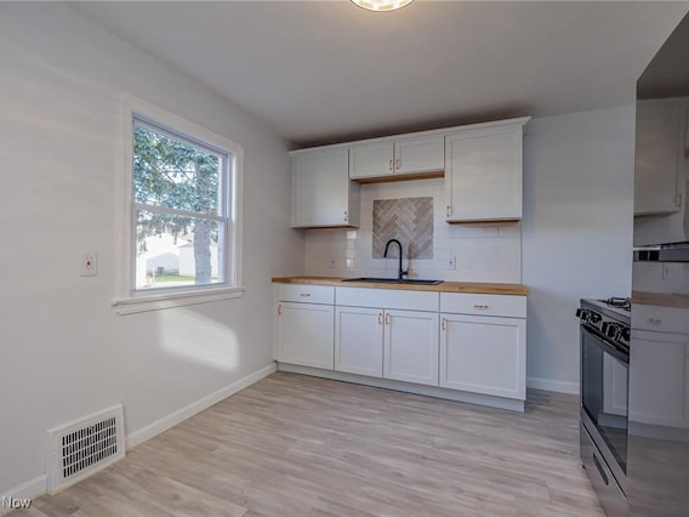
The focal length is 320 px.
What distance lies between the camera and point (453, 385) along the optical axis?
2.60 metres

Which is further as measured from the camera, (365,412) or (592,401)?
(365,412)

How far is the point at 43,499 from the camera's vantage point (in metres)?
1.58

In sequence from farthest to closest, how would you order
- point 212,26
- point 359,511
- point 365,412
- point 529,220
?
point 529,220, point 365,412, point 212,26, point 359,511

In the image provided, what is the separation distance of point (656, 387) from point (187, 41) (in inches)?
105

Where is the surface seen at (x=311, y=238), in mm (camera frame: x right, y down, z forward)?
(-393, -238, 3834)

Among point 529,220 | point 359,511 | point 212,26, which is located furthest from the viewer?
point 529,220

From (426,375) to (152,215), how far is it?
2.39 m

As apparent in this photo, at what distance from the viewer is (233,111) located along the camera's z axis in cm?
274

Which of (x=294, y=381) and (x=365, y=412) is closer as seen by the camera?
(x=365, y=412)

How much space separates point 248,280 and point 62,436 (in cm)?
158

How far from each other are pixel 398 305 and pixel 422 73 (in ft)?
5.81

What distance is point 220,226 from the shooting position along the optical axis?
2.77 meters

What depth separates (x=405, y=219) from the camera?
132 inches

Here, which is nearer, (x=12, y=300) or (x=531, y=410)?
(x=12, y=300)

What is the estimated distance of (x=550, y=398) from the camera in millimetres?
2677

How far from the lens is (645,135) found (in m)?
0.97

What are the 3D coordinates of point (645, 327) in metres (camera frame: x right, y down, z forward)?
(0.93, 0.21, 0.97)

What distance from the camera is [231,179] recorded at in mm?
2793

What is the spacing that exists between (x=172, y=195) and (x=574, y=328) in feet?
11.3

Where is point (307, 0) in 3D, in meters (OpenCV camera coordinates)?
(-0.18, -1.27, 1.59)

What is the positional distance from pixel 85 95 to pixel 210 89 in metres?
0.91

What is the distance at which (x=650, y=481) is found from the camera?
916 mm
